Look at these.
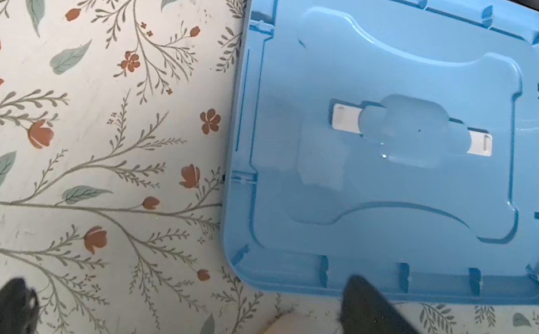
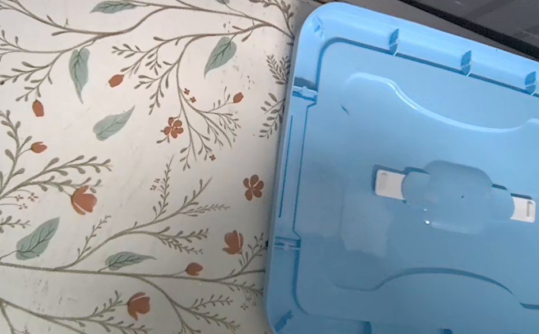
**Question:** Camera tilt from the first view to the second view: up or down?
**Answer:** up

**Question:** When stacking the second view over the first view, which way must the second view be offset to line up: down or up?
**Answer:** up

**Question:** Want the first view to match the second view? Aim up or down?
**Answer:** up

